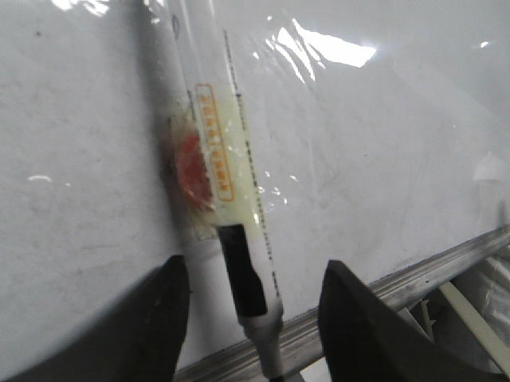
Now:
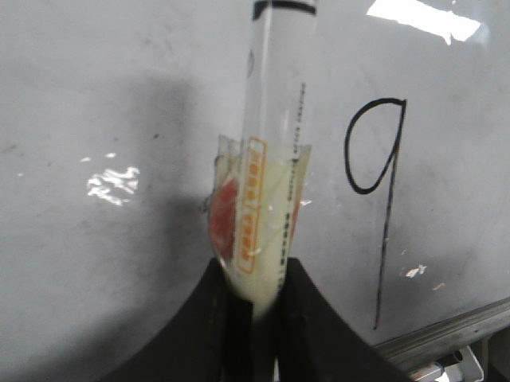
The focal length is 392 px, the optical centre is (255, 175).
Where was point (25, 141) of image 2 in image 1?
out of view
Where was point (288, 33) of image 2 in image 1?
out of view
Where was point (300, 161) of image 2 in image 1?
moved
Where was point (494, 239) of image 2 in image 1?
[426, 189]
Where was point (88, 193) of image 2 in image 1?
out of view
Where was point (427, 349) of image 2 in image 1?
[386, 301]
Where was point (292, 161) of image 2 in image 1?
moved
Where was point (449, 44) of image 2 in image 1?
out of view
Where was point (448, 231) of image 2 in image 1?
[384, 178]
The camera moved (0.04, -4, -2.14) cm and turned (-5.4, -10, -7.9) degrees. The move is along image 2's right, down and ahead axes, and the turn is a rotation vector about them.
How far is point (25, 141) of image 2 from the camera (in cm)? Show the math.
In image 1: out of view, so can't triangulate
Estimated depth ≈ 11.2 cm
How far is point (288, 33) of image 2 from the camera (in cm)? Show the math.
In image 1: out of view, so can't triangulate
Estimated depth ≈ 8.1 cm
